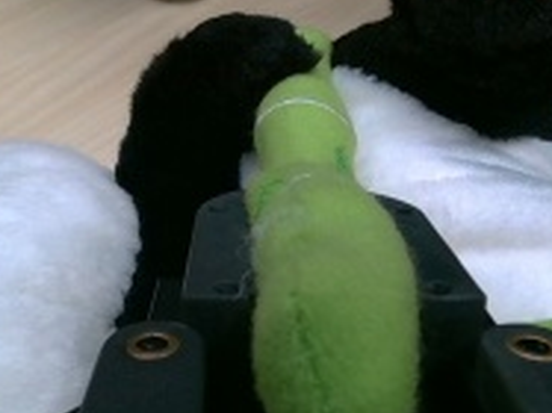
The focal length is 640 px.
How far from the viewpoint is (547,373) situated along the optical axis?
6.8 centimetres

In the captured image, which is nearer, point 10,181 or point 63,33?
point 10,181

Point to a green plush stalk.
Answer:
(332, 305)

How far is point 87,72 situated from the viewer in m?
0.34

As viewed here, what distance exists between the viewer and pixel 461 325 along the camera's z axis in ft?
0.26

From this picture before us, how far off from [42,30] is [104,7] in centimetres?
4.0

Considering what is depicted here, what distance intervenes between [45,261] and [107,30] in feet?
0.98

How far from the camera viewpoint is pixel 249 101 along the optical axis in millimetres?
115

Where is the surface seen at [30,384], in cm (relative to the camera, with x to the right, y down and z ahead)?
(-3.0, 2.2, 7.6)

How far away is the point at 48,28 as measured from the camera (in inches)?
14.06

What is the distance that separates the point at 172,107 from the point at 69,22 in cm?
27.4

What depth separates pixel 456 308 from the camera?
78 millimetres

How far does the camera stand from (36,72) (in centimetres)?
33.4

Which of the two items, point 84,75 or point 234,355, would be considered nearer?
point 234,355

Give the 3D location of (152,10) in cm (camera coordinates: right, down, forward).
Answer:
(-7.3, -11.5, 37.4)

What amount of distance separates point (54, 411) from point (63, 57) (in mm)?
299

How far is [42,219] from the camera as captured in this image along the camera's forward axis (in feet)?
0.30
